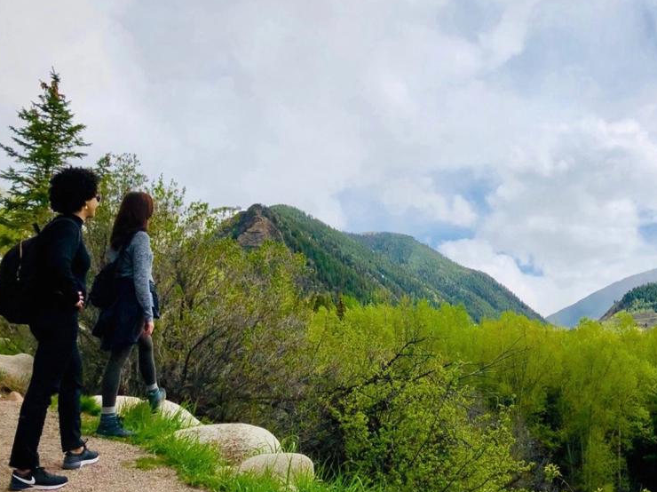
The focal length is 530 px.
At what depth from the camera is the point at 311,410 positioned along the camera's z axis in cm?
828

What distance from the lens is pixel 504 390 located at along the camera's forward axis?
2863 cm

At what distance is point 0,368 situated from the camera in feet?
23.0

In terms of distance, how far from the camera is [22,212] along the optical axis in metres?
22.4

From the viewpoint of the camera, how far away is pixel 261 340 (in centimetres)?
813

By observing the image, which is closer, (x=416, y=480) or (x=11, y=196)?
(x=416, y=480)

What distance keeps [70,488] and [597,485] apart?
1203 inches

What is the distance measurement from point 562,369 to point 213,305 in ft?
91.4

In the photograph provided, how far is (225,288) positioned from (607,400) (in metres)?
27.8

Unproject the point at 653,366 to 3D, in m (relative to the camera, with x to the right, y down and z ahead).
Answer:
(19.81, 7.35, 32.40)

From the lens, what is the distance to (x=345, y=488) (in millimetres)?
3509

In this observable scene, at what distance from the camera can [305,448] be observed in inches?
321

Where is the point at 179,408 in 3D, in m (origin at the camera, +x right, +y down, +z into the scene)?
(-1.61, 1.75, 5.75)

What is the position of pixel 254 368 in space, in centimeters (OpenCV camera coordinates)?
(-113, 186, 809)

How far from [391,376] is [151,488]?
4966 mm

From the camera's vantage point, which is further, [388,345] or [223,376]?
[388,345]

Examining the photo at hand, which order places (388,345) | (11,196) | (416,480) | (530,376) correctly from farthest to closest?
(530,376) > (11,196) > (388,345) > (416,480)

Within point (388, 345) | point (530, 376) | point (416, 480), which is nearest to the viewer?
point (416, 480)

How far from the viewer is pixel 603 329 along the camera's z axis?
33539 mm

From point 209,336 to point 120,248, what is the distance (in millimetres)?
3606

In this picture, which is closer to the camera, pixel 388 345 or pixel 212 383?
pixel 212 383

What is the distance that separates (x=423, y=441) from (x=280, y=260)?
11.9 feet

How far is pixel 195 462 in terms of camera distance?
409 centimetres
